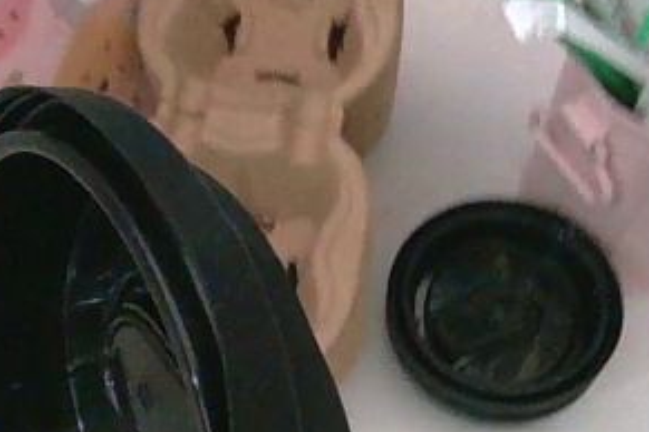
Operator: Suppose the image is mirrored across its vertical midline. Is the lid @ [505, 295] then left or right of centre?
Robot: left
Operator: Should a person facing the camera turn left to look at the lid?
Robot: yes
